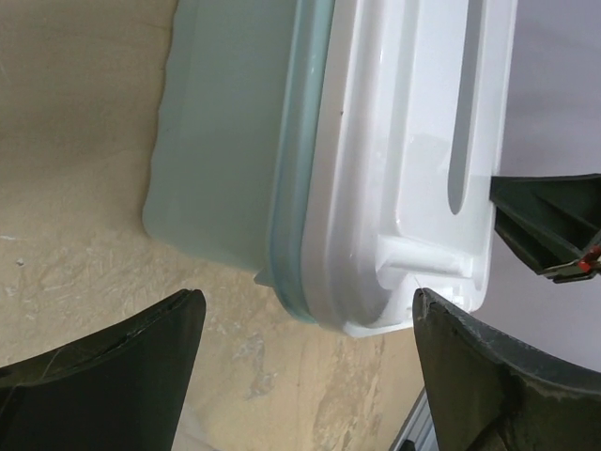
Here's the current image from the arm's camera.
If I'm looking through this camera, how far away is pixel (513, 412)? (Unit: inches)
2.6 inches
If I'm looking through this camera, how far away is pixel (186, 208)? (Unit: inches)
8.3 inches
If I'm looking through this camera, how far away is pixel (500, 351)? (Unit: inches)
3.2 inches
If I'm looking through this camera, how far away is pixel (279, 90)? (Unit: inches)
6.4 inches
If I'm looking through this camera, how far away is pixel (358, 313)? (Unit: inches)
5.7 inches
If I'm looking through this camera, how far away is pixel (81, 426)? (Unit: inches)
3.0 inches
